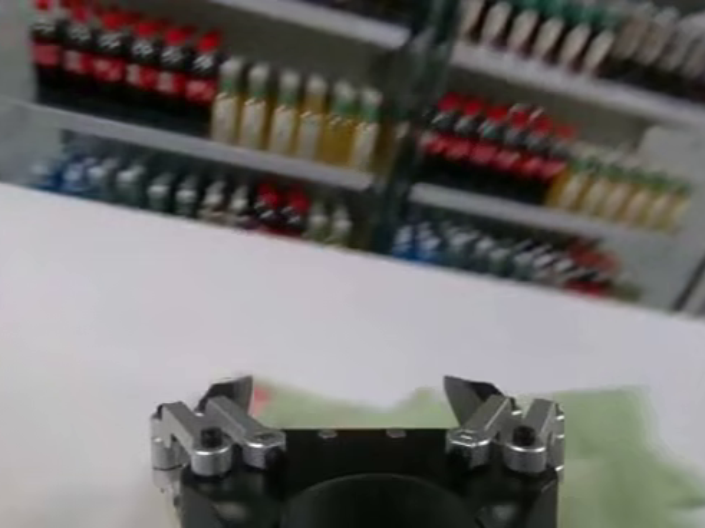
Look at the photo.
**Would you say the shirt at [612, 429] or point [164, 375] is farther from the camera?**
Probably the shirt at [612, 429].

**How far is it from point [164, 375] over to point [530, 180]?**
It comes to 125 cm.

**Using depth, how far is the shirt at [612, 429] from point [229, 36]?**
It's about 137 cm.

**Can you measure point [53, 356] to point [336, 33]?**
Best guess: 132 cm.

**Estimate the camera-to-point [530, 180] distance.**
Roughly 135 cm from the viewpoint.

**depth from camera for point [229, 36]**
About 134 cm from the camera.

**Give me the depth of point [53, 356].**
Somewhere near 30 cm.

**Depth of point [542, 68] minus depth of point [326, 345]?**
About 84 cm further away.

